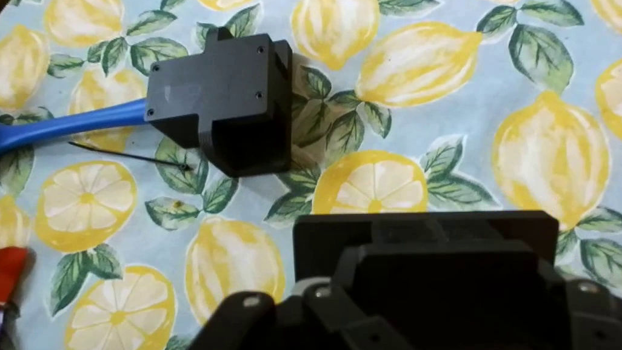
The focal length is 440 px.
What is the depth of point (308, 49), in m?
0.34
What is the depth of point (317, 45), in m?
0.34
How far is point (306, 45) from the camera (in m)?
0.34
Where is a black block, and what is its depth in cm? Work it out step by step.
Position in the image: (221, 90)
Edges: (146, 97), (291, 106)
Size in pixels = √((291 - 146)² + (106 - 97)²) = 145 px
Actual size ≈ 9.6 cm
Depth = focal length × actual size / size in pixels = 440 × 9.6 / 145 = 29.1 cm
